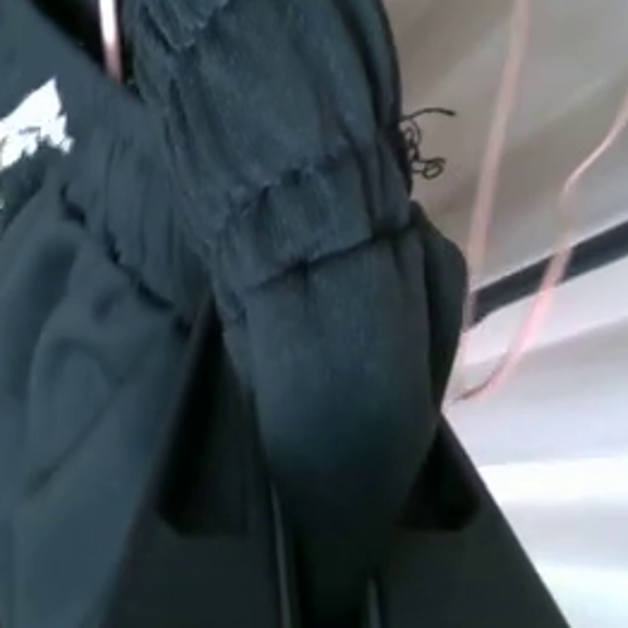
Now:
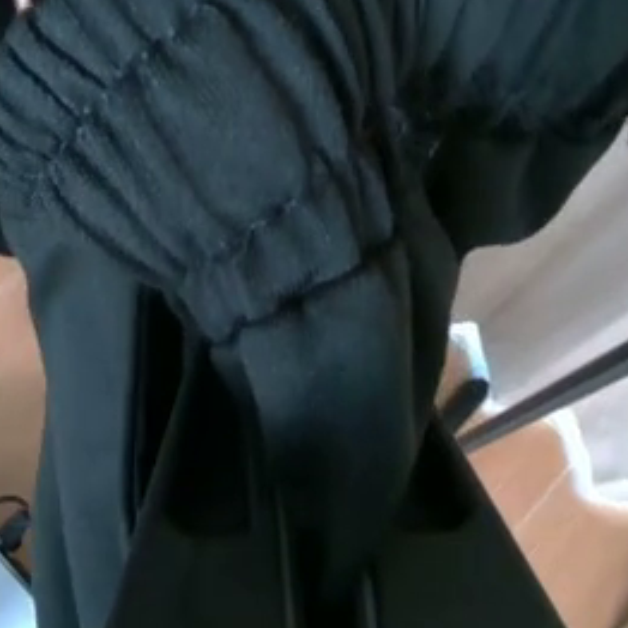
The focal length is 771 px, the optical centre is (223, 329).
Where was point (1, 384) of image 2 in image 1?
out of view
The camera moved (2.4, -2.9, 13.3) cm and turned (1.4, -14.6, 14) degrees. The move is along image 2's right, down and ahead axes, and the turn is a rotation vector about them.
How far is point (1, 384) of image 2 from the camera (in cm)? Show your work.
Same point in image 1: out of view, so can't triangulate
Depth ≈ 120.7 cm
